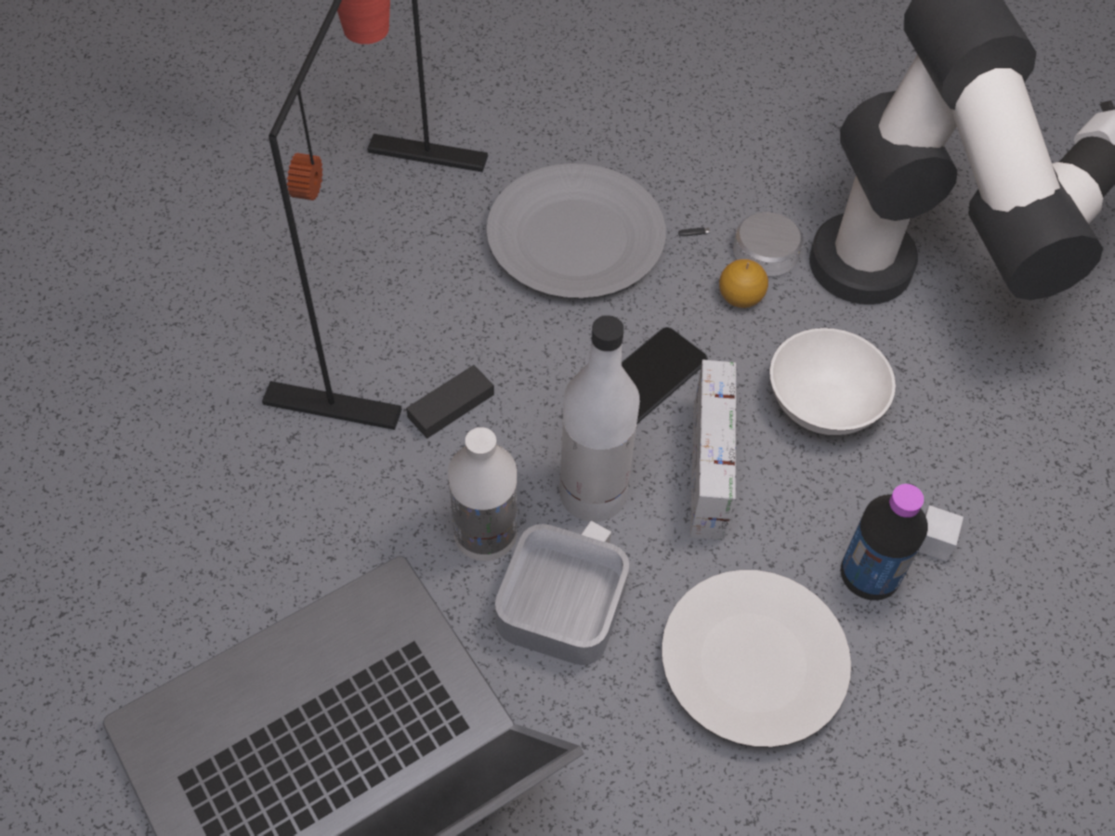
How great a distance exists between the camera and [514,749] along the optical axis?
1.164 m

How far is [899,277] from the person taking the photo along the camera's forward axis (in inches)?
61.71

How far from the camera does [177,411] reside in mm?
1475

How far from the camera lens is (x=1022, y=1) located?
6.314ft

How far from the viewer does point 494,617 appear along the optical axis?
52.71 inches

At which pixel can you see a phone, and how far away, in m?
[662, 368], 1.515 m

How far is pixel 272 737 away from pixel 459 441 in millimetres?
394

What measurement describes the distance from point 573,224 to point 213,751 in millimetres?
792

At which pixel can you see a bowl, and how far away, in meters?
(832,381), 1.514 meters

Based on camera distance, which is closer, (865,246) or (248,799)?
(248,799)

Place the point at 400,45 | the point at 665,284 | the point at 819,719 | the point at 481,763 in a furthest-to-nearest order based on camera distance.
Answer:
the point at 400,45, the point at 665,284, the point at 819,719, the point at 481,763

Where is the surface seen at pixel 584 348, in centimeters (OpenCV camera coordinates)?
(3.3, -8.4, 153.9)

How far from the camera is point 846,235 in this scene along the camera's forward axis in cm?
155.1

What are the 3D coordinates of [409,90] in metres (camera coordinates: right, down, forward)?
(-0.209, -0.462, 1.786)

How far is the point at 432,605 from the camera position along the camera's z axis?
1.332 metres

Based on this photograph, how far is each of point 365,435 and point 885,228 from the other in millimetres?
660

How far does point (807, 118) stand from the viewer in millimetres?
1772

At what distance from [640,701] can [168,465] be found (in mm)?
593

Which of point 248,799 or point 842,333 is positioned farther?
point 842,333
